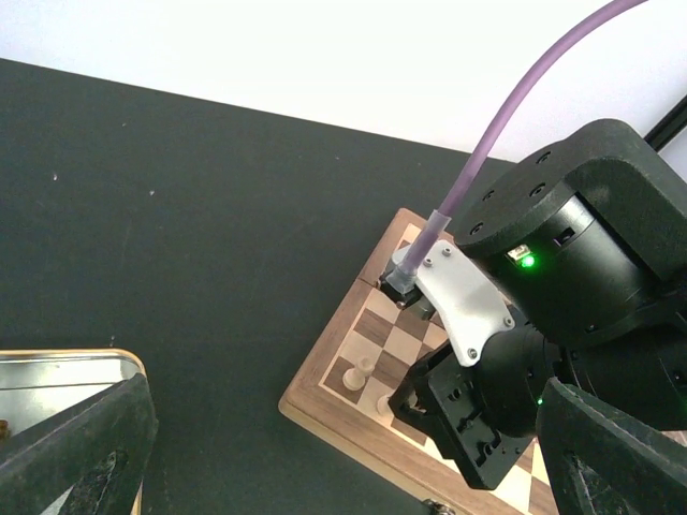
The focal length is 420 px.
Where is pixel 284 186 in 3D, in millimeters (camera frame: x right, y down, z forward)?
(-71, -88, 494)

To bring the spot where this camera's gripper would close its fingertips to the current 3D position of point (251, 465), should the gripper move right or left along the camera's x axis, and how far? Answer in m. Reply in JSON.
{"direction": "left", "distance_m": 0.066}

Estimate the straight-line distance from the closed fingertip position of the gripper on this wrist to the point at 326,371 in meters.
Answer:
0.241

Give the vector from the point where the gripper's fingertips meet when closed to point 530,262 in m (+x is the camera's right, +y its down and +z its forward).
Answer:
(0.061, -0.033, 0.044)

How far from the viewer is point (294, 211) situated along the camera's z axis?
471mm

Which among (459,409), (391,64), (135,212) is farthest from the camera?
(391,64)

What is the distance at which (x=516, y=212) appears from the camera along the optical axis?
0.139m

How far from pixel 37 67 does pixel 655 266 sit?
623mm

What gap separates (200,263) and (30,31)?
0.373m

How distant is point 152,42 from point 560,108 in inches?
25.38

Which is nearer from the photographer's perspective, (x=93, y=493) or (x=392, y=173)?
(x=93, y=493)

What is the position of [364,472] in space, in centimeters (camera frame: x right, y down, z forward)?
(1.4, 15.9, 31.5)

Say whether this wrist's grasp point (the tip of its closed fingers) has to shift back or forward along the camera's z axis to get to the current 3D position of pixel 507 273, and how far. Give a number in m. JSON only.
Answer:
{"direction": "forward", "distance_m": 0.052}

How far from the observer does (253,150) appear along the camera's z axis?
518 mm

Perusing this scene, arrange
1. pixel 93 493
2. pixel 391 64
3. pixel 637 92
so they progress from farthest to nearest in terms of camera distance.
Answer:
pixel 637 92
pixel 391 64
pixel 93 493

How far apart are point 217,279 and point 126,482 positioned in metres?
0.306

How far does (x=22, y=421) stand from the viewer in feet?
0.852

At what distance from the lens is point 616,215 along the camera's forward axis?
0.422 ft

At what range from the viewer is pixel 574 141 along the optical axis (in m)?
0.143

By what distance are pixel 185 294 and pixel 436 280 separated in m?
0.228

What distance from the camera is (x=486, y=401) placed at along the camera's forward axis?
0.699 feet

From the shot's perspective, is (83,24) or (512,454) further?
(83,24)

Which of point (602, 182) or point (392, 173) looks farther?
point (392, 173)

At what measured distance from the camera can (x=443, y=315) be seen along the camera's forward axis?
0.222 meters

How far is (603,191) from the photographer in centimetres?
12.7

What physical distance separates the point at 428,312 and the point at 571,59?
2.023ft

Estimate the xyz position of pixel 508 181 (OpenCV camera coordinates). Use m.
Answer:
(0.064, -0.031, 0.166)
